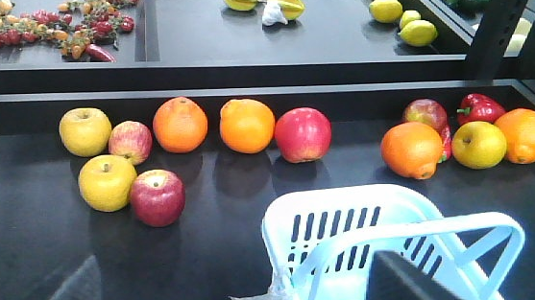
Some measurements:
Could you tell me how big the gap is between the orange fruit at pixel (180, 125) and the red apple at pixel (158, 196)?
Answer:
109 millimetres
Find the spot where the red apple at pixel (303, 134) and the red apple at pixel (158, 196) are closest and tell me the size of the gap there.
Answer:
193 millimetres
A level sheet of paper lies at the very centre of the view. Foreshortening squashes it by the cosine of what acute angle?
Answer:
52°
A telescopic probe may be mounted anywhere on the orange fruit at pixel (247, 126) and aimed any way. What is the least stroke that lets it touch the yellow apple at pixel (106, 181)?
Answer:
166 millimetres
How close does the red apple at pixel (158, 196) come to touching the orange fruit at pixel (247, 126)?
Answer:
145 millimetres
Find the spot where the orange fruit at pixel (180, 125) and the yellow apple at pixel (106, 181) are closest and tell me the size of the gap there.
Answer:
95 millimetres
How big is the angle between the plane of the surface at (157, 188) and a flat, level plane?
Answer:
11°
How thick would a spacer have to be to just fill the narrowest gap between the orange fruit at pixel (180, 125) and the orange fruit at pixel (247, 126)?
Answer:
22 millimetres
